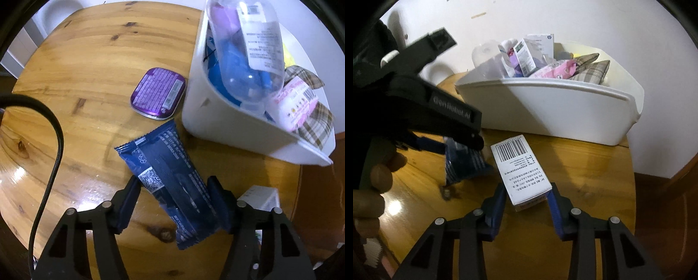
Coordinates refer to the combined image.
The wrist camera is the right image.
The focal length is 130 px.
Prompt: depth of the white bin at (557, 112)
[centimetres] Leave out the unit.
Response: 14.6

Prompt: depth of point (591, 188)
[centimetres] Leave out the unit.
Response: 12.5

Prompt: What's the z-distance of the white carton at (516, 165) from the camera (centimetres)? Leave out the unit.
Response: 11.4

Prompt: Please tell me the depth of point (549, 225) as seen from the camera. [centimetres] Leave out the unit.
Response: 11.8

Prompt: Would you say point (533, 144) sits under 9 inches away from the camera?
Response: Yes

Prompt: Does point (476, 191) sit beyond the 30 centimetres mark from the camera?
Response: No

